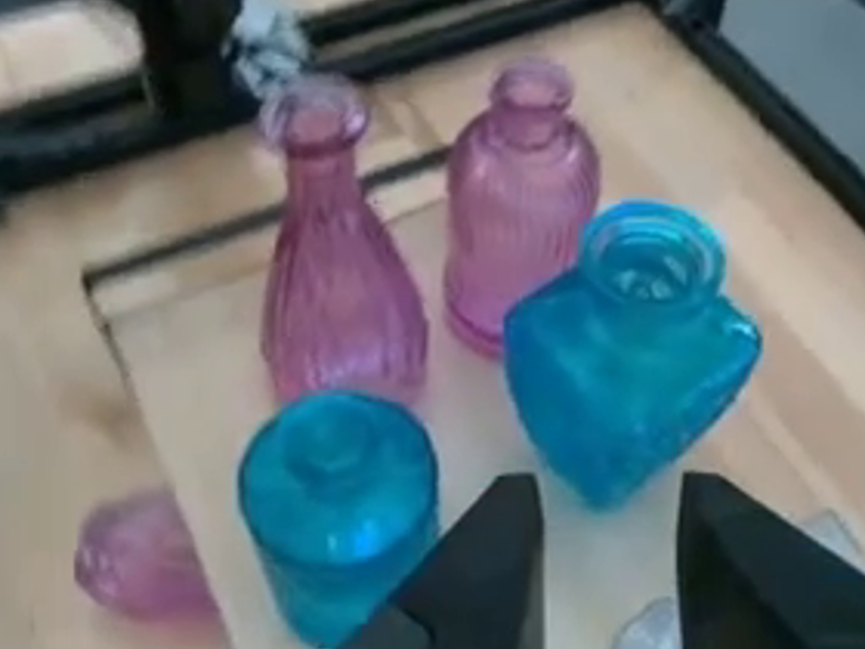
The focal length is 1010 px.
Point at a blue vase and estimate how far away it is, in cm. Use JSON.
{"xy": [634, 347], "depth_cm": 32.2}
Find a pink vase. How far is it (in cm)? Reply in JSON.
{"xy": [526, 152], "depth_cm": 36.9}
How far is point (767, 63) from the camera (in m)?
2.12
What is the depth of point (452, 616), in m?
0.07
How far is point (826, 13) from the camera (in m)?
2.23
